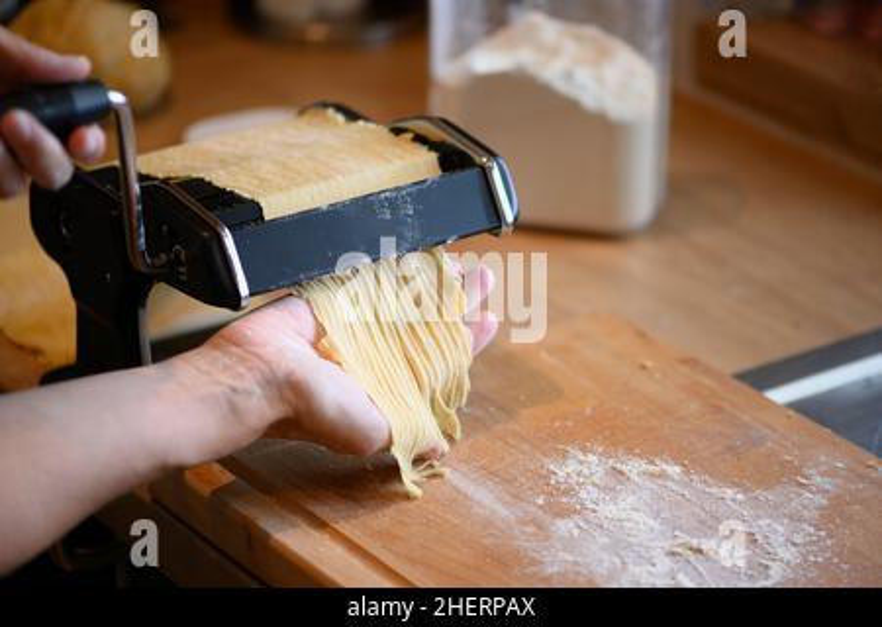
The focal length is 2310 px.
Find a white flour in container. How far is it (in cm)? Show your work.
Pixel: (563, 120)
Edge pixels: (485, 40), (655, 210)
Span in the image = √((655 - 485)² + (210 - 40)²) = 240 px
Physical span ≈ 16.0 cm
Distance = focal length · physical span / span in the image = 2310 · 16.0 / 240 = 154.0 cm
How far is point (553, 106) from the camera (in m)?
1.52
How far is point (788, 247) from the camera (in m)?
1.54
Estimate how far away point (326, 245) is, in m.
1.17
